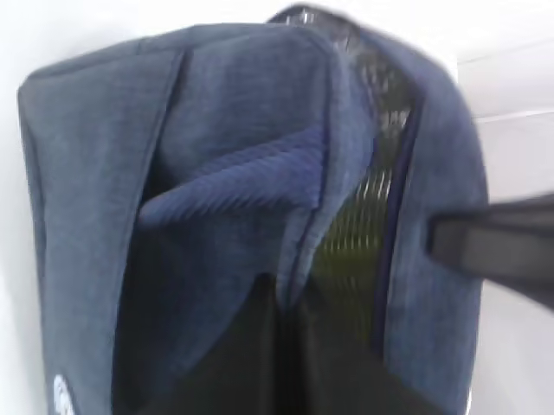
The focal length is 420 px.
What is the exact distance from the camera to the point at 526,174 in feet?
3.46

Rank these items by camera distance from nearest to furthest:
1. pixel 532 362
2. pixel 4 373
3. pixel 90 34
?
1. pixel 4 373
2. pixel 90 34
3. pixel 532 362

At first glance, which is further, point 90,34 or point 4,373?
point 90,34

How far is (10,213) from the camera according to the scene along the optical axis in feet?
0.81

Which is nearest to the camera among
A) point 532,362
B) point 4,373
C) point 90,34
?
point 4,373

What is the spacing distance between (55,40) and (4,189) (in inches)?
3.84

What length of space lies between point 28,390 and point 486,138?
114.6cm

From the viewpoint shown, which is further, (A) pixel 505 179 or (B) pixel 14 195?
(A) pixel 505 179

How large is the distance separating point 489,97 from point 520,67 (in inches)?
7.41

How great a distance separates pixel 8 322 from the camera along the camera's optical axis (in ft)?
0.80

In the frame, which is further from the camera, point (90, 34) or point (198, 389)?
point (90, 34)

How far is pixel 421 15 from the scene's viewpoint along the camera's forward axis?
579mm

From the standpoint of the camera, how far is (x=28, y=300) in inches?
9.84

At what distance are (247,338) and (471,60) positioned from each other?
77.5 cm

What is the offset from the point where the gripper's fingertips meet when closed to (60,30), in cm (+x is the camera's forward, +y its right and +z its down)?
(14.9, -13.8, -13.4)

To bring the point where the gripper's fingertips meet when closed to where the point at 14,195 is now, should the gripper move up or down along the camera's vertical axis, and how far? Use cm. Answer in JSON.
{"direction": "up", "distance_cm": 3.0}

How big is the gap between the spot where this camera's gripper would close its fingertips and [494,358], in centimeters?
120.9

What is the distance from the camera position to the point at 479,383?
1138 mm

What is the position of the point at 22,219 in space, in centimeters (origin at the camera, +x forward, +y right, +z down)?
(25.0, -14.8, 1.5)

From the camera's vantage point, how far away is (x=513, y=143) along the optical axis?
1076mm

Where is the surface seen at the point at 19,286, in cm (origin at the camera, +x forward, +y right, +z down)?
(24.7, -14.8, 5.4)

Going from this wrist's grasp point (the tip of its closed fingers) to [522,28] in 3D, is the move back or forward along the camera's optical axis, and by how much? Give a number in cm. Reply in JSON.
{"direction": "forward", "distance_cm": 49.0}

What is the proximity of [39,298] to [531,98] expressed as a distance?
1040 millimetres

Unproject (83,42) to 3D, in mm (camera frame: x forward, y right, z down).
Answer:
(279, -126, -98)

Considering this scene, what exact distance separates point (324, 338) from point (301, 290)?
0.070 feet

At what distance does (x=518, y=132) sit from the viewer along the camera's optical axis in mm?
1067

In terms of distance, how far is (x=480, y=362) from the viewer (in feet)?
3.74
